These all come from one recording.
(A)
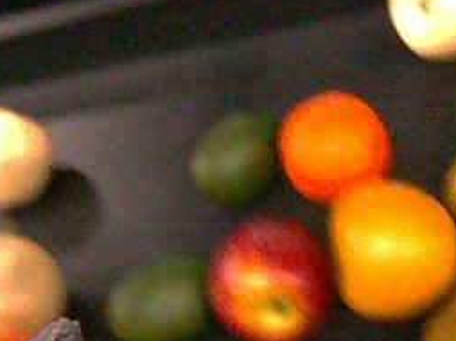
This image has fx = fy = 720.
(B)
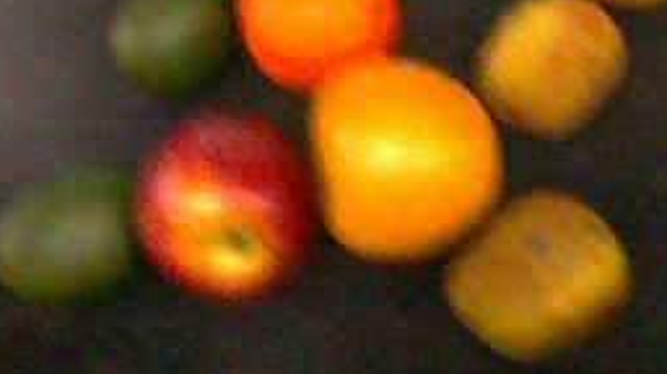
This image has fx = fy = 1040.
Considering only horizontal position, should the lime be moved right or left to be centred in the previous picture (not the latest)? Right.
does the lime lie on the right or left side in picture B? Left.
